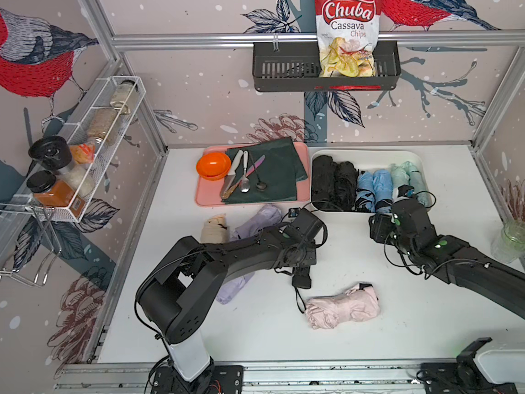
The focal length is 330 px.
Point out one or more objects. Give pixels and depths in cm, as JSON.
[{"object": "black loose umbrella", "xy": [344, 175], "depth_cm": 105.0}, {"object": "blue patterned folded umbrella", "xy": [366, 186], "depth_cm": 104.9}, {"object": "pink folded umbrella", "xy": [361, 302], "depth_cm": 81.4}, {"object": "orange spice jar", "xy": [47, 191], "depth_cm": 60.4}, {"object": "Chuba cassava chips bag", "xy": [348, 15], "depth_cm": 82.8}, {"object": "dark metal spoon", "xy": [261, 186], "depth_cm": 109.4}]
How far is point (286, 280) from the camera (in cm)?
89.2
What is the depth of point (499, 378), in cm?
60.4
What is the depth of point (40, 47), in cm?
73.2
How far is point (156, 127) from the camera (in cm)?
121.1
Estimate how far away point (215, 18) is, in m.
0.92
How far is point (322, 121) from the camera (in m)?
1.22
